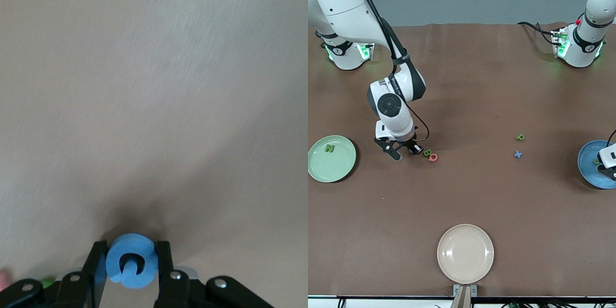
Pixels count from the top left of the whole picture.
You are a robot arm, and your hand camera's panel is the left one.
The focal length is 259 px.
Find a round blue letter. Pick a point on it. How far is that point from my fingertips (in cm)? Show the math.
Where the fingertips would meet: at (131, 254), depth ≈ 16.4 cm
Round blue letter: at (130, 262), depth ≈ 14.7 cm
Forward = object depth − fingertip depth = 14.7 − 16.4 = -1.7 cm
Right of the fingertips ≈ 0.1 cm
Down from the fingertips ≈ -0.2 cm
Total distance = √(forward² + right² + down²) = √((-1.7)² + 0.1² + (-0.2)²) = 1.7 cm
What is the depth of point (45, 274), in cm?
16.4
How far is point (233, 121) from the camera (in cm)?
15.4
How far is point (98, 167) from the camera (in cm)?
15.7
